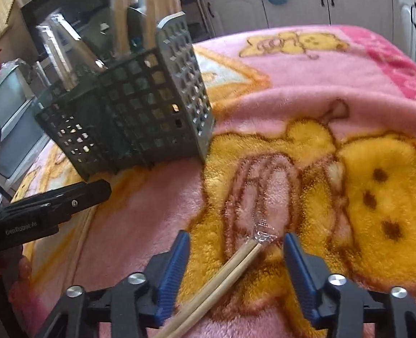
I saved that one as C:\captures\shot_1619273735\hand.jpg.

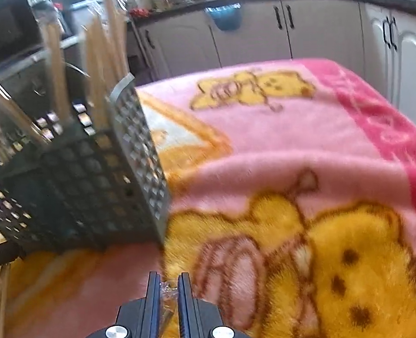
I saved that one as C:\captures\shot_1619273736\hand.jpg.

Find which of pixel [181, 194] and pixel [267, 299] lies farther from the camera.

pixel [181, 194]

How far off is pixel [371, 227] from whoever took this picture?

about 17.5cm

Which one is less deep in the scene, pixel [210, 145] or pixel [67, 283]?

pixel [67, 283]

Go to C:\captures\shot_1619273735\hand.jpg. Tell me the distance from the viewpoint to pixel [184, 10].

about 133.2cm

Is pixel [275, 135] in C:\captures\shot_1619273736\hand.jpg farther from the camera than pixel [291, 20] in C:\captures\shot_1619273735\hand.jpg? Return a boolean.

false

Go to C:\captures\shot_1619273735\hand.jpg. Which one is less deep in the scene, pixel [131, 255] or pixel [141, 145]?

pixel [131, 255]

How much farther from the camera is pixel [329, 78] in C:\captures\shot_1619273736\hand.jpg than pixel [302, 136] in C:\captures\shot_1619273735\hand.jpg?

25.2cm

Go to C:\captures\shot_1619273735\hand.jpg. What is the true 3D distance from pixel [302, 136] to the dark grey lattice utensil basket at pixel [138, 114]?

about 13.9cm

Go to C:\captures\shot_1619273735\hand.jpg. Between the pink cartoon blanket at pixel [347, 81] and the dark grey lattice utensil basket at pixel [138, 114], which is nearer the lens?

the dark grey lattice utensil basket

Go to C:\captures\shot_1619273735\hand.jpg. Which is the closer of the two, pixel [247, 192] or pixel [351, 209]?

pixel [351, 209]

